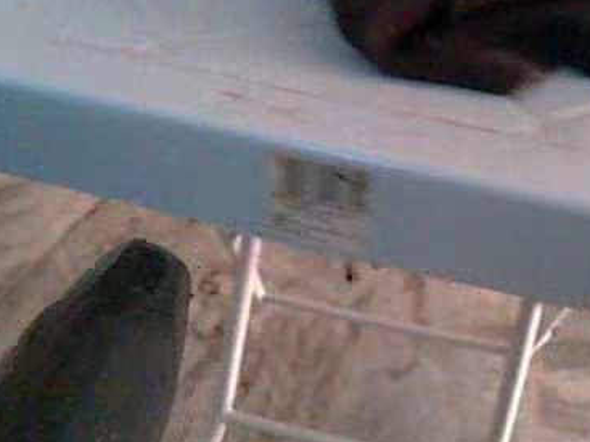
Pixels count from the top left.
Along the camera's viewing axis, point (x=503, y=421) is 0.726 meters out.
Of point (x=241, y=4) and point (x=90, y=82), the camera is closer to point (x=90, y=82).
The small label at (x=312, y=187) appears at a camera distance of 0.200 meters.
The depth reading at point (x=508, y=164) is 0.188 meters.
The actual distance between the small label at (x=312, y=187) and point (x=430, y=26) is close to 0.075 meters.
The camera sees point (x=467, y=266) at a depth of 0.197 meters.
